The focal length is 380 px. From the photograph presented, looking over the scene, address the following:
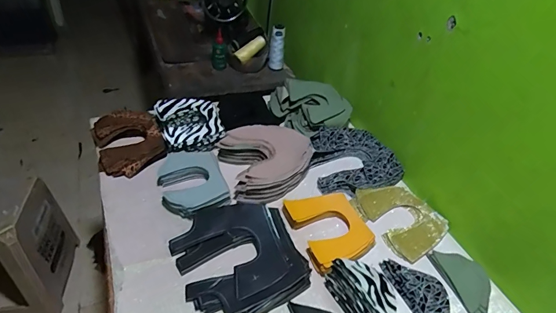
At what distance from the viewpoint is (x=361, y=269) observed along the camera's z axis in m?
0.56

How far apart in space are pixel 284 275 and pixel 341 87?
1.839 ft

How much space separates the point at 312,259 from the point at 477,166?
32.5 cm

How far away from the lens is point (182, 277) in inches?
23.70

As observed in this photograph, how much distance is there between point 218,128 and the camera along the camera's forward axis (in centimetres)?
82.2

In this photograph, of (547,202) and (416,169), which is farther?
(416,169)

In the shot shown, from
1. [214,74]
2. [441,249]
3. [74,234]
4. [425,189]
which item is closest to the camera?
[441,249]

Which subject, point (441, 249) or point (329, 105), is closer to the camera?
point (441, 249)

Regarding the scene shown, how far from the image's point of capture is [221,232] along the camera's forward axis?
0.65 metres

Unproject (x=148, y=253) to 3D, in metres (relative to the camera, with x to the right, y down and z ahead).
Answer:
(-0.215, 0.161, 0.627)

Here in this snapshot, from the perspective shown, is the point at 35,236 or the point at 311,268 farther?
the point at 35,236

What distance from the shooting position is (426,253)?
26.44 inches

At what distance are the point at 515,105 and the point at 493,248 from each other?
23.6cm

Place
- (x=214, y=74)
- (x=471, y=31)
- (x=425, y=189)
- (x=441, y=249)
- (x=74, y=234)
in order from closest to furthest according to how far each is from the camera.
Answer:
(x=471, y=31), (x=441, y=249), (x=425, y=189), (x=214, y=74), (x=74, y=234)

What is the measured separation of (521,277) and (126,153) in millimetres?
744

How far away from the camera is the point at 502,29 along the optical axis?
1.836ft

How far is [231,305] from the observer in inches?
21.80

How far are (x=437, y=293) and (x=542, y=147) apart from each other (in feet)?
0.89

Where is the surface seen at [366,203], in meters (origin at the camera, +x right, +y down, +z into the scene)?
(0.174, 0.092, 0.739)

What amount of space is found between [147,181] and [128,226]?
111 mm

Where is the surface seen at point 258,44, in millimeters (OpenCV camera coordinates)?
(-59, -327, 1106)

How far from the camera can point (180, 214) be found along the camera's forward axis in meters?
0.69

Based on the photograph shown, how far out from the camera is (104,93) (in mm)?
2179
